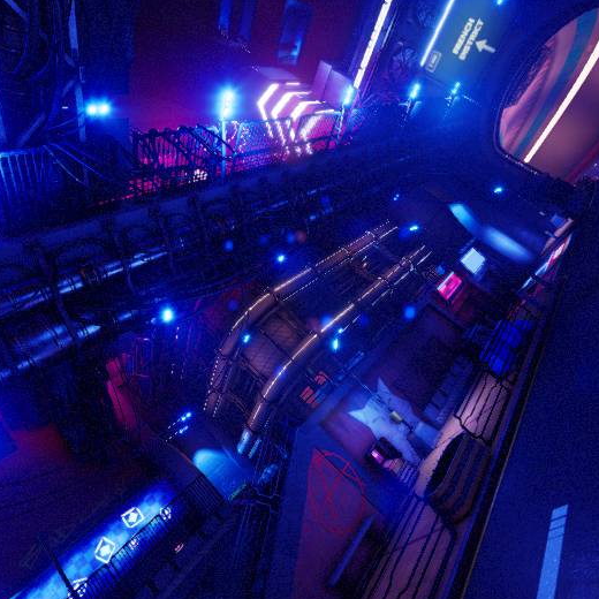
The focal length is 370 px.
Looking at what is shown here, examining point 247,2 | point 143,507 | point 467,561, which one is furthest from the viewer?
point 247,2

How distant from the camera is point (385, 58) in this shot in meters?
37.5

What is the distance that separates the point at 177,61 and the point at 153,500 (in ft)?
198

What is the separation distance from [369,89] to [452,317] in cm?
2924

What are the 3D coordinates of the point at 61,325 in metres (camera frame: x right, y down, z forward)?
(-6.65, 0.68, 10.53)

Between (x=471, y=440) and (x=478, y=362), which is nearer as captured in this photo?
(x=471, y=440)

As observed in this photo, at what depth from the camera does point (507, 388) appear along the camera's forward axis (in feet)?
40.4

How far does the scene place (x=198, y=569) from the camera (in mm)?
16925

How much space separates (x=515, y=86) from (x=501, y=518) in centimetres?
3964

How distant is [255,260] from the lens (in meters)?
15.3

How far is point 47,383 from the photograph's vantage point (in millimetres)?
20243

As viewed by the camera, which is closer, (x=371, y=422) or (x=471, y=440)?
(x=471, y=440)

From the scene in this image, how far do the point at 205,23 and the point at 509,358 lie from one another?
78454 millimetres

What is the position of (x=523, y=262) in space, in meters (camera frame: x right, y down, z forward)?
(18.03, -3.10, 29.13)

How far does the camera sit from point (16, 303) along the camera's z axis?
31.2ft

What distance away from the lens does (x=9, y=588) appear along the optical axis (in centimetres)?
2015

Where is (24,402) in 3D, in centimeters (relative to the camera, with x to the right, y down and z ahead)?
(-1635, 603, 2279)

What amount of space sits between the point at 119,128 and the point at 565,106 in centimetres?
6173

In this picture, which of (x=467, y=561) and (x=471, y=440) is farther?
(x=471, y=440)

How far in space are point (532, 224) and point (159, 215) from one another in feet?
111

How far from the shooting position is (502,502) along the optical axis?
8.40 m

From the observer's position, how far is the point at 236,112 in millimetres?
49394

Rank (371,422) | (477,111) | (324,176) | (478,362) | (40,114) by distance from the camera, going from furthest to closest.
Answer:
(477,111)
(478,362)
(324,176)
(371,422)
(40,114)
